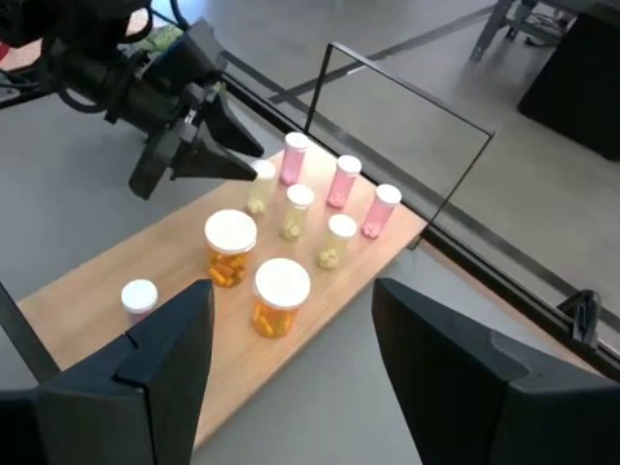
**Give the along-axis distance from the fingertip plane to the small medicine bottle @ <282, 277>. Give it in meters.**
0.210 meters.

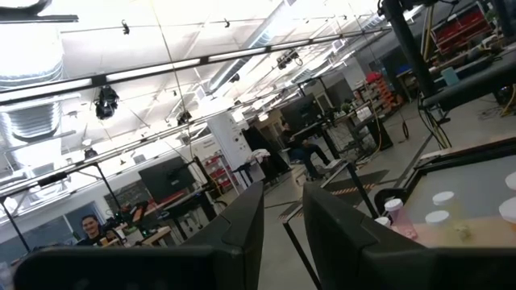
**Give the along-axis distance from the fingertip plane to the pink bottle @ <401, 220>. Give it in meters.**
0.256 meters.

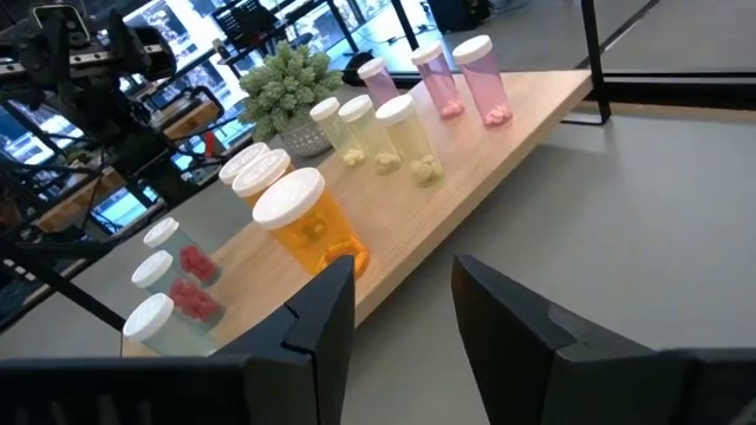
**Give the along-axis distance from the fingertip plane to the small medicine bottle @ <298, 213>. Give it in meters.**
0.094 meters.

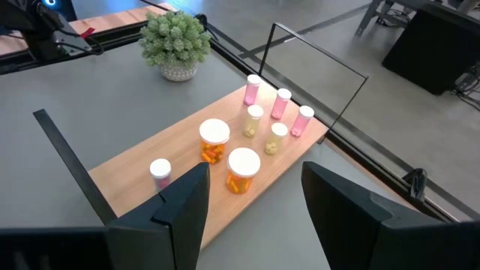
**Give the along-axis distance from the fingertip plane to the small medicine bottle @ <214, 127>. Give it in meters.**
0.246 meters.

